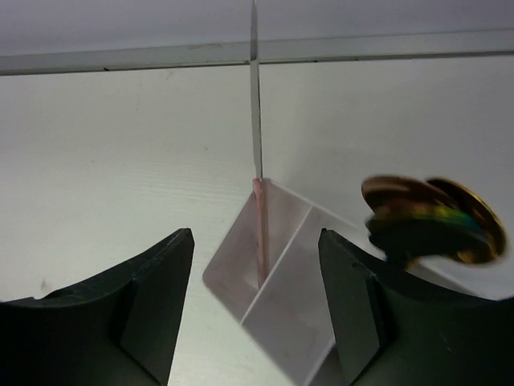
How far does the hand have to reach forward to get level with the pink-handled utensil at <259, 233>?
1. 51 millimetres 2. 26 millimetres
1.
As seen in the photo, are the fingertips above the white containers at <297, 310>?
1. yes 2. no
1.
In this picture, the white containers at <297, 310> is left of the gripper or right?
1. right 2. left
1.
